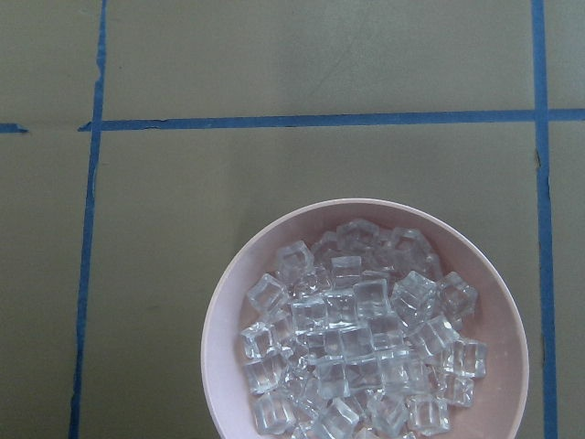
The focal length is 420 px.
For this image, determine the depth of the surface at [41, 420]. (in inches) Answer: 15.4 in.
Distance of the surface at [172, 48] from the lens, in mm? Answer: 409 mm.
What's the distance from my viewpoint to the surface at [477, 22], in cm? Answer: 37.2 cm.
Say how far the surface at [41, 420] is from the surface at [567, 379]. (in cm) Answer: 45.9 cm.
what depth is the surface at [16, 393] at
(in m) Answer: 0.396 m.
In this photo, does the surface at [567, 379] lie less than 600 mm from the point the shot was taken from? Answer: Yes.
